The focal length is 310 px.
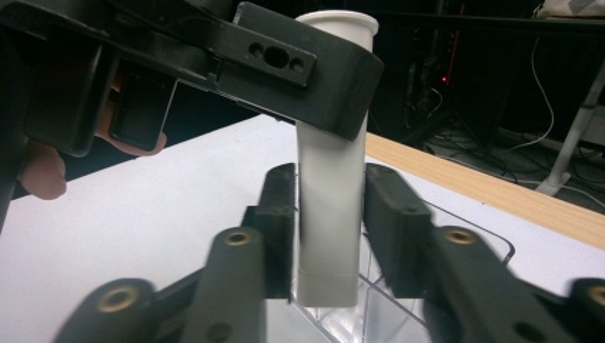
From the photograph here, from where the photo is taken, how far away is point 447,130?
192.3 cm

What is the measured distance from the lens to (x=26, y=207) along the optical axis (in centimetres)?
36.7

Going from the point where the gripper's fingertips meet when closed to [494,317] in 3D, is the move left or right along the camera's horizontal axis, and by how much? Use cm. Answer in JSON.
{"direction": "right", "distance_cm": 2.0}

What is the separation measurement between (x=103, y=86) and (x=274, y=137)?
0.43m

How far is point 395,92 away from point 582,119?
2.459 ft

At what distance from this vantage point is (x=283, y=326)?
0.755 ft

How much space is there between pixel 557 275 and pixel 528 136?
5.821 feet

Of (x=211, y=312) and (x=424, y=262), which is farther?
(x=424, y=262)

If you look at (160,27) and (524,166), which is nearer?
(160,27)

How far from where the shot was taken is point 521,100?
1.64 meters

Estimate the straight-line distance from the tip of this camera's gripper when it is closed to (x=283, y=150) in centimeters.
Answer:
35.9

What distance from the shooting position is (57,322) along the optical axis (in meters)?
0.24

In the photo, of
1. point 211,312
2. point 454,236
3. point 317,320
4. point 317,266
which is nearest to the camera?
point 211,312

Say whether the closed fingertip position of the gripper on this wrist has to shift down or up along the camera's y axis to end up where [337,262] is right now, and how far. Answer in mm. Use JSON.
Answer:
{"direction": "down", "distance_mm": 21}

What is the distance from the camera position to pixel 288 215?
0.07 m

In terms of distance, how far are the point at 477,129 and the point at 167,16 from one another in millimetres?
1819

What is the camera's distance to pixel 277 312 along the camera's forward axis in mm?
240

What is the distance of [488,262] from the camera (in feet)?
0.20

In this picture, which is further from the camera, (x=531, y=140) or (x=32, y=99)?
(x=531, y=140)

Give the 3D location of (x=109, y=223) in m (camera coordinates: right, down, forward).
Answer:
(-0.212, 0.058, 0.339)

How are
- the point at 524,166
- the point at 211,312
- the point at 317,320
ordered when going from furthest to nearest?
1. the point at 524,166
2. the point at 317,320
3. the point at 211,312

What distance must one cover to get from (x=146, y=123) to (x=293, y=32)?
0.08 metres

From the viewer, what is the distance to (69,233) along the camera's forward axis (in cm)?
32.7

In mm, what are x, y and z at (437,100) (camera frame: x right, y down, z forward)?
(825, -426, 1883)

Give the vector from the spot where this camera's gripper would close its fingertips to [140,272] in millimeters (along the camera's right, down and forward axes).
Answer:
(-155, 86, 168)

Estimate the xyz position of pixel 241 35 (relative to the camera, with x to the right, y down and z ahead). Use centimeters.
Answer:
(-1.4, -3.1, 7.1)

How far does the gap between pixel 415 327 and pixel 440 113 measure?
6.441 ft
